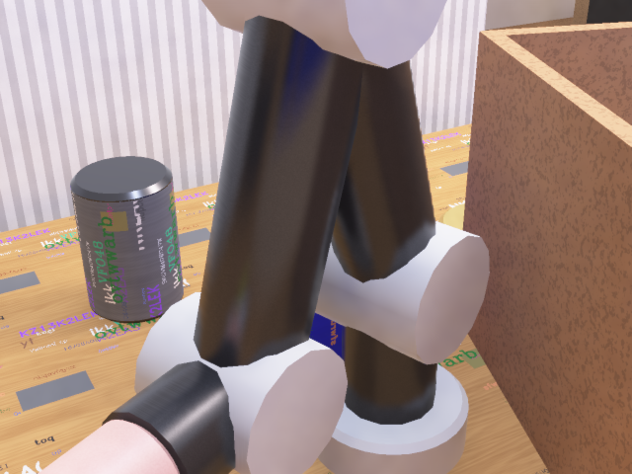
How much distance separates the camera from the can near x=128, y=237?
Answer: Seen from the camera, the can near x=128, y=237 lies at a depth of 61.3 cm.
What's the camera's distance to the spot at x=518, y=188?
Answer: Along the camera's viewing axis, the spot at x=518, y=188 is 51.5 cm out.
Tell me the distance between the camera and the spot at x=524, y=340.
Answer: The spot at x=524, y=340 sits 52.9 cm from the camera.
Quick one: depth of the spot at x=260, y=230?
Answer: The camera depth at the spot at x=260, y=230 is 37.5 cm.
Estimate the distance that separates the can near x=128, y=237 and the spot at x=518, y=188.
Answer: A straight line from the can near x=128, y=237 to the spot at x=518, y=188 would be 27.6 cm long.
